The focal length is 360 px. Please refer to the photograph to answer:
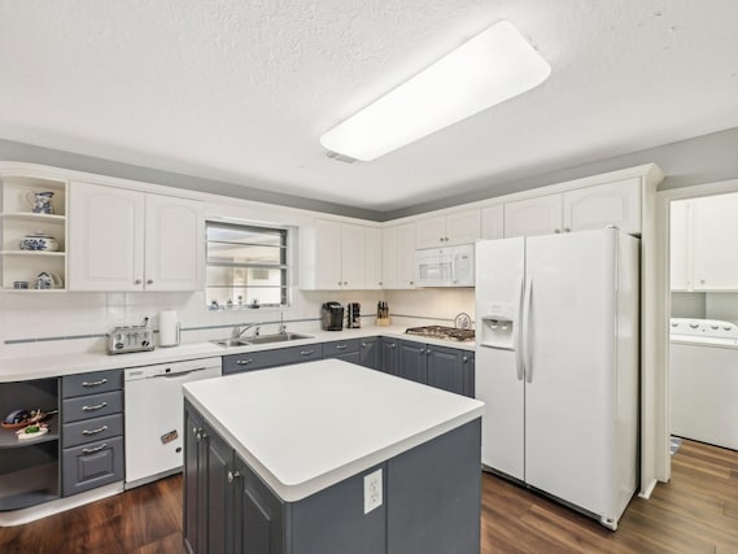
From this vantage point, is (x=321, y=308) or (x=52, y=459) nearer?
(x=52, y=459)

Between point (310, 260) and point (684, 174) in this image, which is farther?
point (310, 260)

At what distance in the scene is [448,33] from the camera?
1403 millimetres

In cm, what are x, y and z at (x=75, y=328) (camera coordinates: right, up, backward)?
(-219, -39, -280)

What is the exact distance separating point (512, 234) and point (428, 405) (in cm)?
204

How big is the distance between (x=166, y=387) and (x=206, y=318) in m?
0.87

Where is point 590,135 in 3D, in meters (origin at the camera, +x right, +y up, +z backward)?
(1.47, 0.94, -2.32)

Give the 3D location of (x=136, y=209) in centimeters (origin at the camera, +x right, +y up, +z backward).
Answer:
(-175, 51, -280)

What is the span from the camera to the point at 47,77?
178 cm

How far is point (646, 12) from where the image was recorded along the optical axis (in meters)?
1.27

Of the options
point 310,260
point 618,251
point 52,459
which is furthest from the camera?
point 310,260

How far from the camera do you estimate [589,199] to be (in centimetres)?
252

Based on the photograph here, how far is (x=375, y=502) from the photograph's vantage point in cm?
110

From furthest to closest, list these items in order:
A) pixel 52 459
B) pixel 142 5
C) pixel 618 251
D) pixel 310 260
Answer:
pixel 310 260 > pixel 52 459 > pixel 618 251 > pixel 142 5

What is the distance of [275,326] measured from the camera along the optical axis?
386 centimetres

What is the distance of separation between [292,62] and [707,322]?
4105 mm

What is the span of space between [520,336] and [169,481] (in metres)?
2.71

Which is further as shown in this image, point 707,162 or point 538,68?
point 707,162

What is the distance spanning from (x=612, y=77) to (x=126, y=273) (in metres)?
3.30

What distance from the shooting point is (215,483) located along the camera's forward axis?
143cm

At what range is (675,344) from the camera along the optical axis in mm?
3278

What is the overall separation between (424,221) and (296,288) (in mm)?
1614

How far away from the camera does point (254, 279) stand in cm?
388
